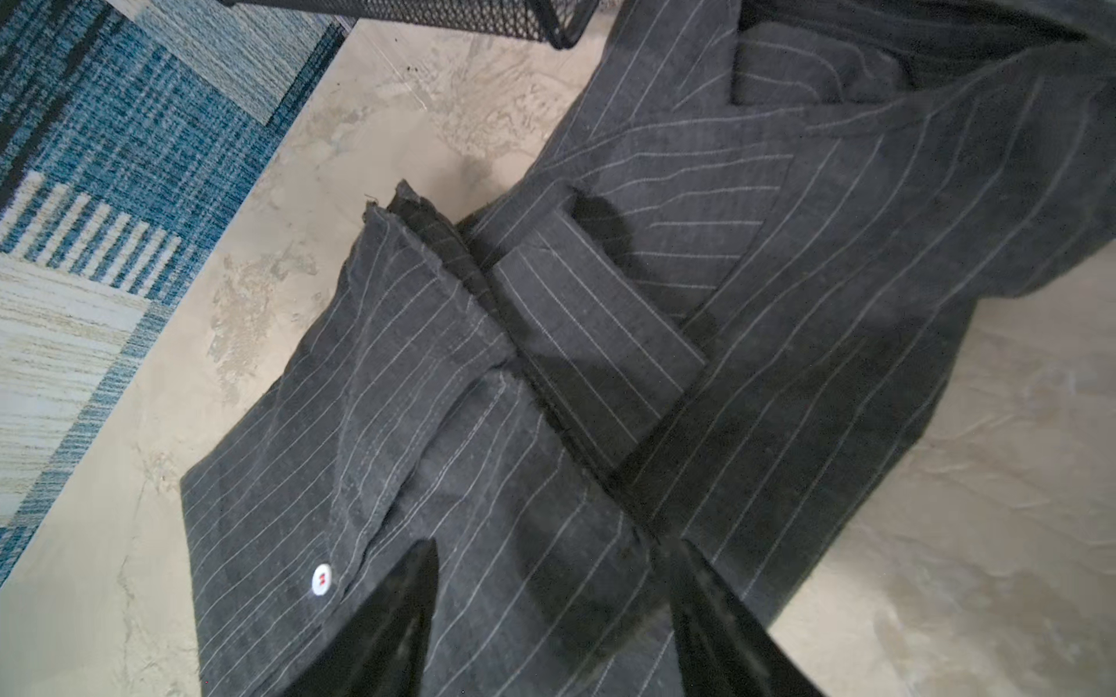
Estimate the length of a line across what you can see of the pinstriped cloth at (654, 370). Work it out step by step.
Real span ≈ 18.9 cm
Edges: (478, 214), (838, 532)
Span in pixels = √((838 − 478)² + (532 − 214)²) = 480 px
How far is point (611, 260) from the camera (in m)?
0.156
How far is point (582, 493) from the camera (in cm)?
10.7
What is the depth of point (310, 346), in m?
0.220
